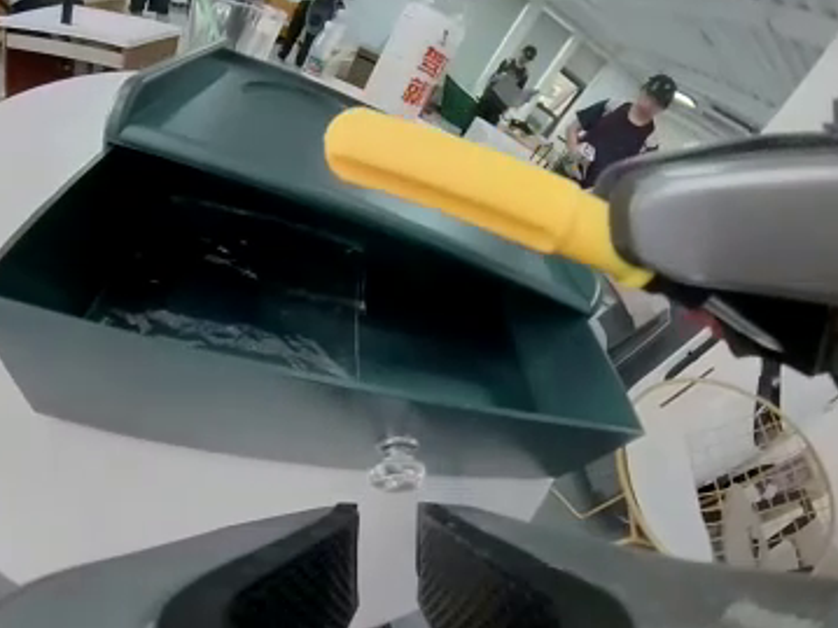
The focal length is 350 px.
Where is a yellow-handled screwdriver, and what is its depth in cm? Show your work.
Location: (465, 187)
Edge pixels: (481, 227), (508, 154)
Apparent size = √((508 − 481)² + (227 − 154)²) = 78 px
Physical size ≈ 1.9 cm
Distance from the camera = focal length × physical size / apparent size = 350 × 1.9 / 78 = 8.5 cm
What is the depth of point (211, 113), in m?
0.125
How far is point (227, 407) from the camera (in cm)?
10.8
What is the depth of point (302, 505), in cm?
12.1
